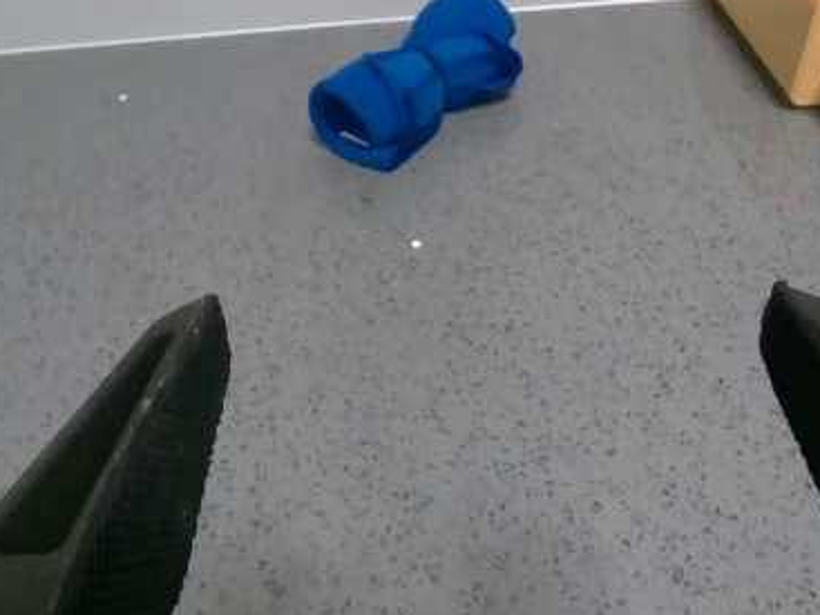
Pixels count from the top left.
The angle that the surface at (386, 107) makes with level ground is 64 deg.
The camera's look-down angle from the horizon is 43 deg.
